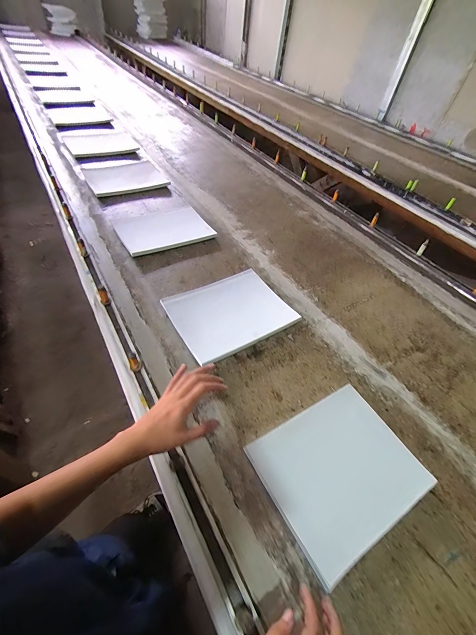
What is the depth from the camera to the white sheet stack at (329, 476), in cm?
46.5
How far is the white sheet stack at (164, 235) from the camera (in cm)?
87.8
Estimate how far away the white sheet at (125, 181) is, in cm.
107.2
